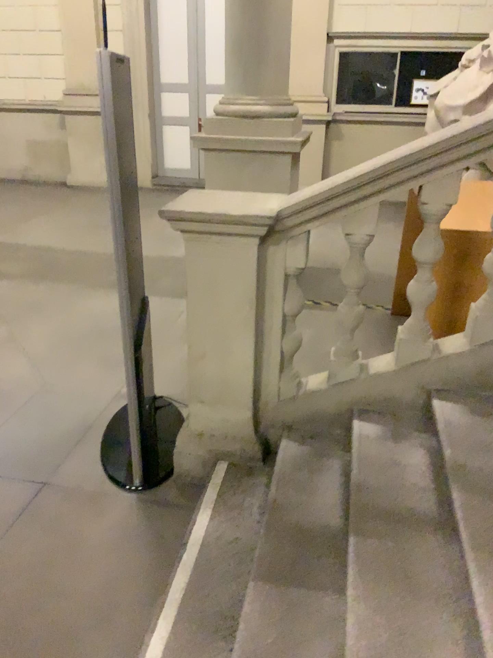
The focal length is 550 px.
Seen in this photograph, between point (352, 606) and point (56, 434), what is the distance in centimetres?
191

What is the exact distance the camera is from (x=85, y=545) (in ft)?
7.22

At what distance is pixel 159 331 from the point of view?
3.85m

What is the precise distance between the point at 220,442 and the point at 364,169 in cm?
133

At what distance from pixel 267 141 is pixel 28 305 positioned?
2338 mm

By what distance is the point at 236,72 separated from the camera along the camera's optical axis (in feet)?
14.1

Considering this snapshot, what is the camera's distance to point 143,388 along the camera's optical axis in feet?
8.04

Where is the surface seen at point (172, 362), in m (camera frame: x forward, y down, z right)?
(3.31, 0.24, -0.44)

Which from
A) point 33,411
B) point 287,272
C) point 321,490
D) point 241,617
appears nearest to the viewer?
point 241,617

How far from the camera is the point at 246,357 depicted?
2338mm

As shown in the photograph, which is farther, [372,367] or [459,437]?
[372,367]

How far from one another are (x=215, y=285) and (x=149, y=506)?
102 cm

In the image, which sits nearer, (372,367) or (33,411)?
(372,367)

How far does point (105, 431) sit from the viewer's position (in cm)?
284

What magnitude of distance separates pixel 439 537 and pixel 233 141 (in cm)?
346

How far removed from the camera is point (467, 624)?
1402mm

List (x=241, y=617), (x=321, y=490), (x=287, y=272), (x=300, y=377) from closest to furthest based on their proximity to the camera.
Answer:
(x=241, y=617)
(x=321, y=490)
(x=287, y=272)
(x=300, y=377)

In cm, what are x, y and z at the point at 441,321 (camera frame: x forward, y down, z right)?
(286, 0, 102)

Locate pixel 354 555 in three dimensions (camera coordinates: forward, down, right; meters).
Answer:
(1.65, 0.70, 0.33)

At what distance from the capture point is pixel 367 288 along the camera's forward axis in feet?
15.5

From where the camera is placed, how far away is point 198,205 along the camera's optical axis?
2.10m

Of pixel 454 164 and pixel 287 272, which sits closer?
pixel 454 164

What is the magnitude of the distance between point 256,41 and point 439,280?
99.8 inches
